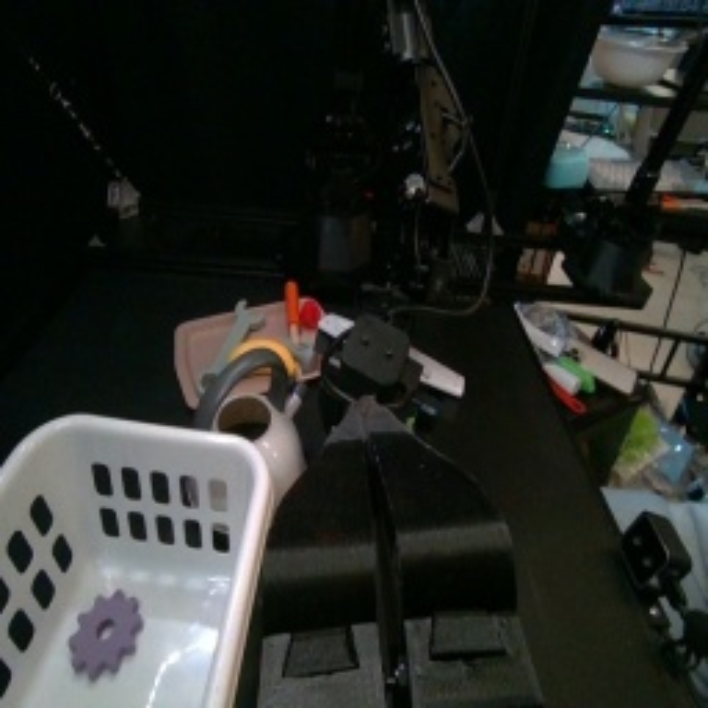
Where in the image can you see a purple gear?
[106, 631]

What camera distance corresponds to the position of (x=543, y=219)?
3.100ft

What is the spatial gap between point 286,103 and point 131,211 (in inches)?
13.31

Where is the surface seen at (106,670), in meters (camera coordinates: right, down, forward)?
(-0.194, 0.183, 0.334)

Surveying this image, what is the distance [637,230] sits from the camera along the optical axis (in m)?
0.696

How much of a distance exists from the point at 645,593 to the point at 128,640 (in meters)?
0.460

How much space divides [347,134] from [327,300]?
8.89 inches

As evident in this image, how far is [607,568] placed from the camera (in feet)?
1.415

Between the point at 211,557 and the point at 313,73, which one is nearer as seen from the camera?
the point at 211,557

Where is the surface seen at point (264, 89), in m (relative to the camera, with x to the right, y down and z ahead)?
(-0.165, -0.363, 0.781)

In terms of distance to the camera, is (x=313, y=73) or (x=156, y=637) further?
(x=313, y=73)

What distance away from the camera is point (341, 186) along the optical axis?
21.26 inches

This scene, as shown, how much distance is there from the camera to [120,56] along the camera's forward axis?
0.753 metres

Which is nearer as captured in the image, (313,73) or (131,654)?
(131,654)

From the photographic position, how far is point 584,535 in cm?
45.5

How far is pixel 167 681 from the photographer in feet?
1.098

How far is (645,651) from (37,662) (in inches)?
19.82

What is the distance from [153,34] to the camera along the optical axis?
0.740 metres
